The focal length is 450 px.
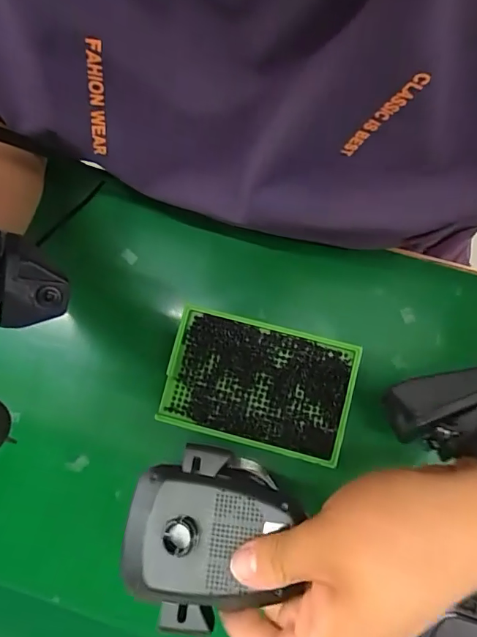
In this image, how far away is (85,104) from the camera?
0.25m

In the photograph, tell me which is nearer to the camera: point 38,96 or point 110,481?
point 38,96

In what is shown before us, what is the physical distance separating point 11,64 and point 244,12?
12.2cm

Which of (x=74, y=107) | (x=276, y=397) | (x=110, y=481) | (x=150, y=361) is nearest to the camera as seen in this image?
(x=74, y=107)

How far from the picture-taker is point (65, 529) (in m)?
0.40

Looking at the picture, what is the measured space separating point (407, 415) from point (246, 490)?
9.7 centimetres

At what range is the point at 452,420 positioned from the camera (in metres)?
0.23

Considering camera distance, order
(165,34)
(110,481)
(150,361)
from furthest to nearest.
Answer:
(150,361) > (110,481) > (165,34)

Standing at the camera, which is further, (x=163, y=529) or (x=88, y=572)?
(x=88, y=572)

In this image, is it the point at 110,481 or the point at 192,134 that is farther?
the point at 110,481

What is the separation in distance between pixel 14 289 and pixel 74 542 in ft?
0.99

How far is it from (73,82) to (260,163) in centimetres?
11.2

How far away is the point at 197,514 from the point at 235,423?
3.84 inches

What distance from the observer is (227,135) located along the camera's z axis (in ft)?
0.87

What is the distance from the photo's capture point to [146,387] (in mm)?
487

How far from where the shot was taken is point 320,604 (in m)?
0.20

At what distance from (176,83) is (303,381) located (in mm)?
217

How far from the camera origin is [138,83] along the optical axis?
0.24m

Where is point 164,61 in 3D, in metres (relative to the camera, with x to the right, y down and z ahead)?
(-0.039, -0.135, 0.236)

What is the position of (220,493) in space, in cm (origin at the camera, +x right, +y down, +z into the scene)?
(-1.0, 9.8, 25.0)

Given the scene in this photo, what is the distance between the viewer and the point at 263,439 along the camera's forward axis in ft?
1.10

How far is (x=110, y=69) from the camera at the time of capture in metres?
0.23

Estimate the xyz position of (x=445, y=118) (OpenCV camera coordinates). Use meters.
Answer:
(0.097, -0.094, 0.211)
